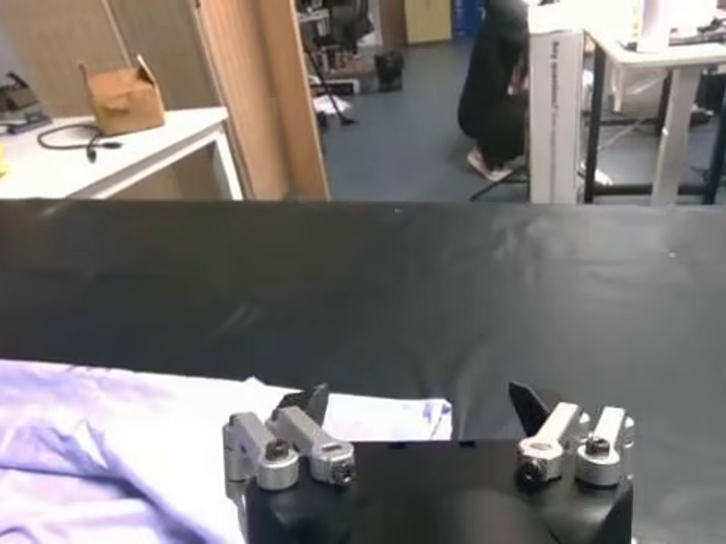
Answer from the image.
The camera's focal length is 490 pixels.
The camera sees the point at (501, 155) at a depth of 2.61 m.
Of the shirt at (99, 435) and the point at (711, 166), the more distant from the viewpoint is the point at (711, 166).
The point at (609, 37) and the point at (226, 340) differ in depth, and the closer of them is the point at (226, 340).
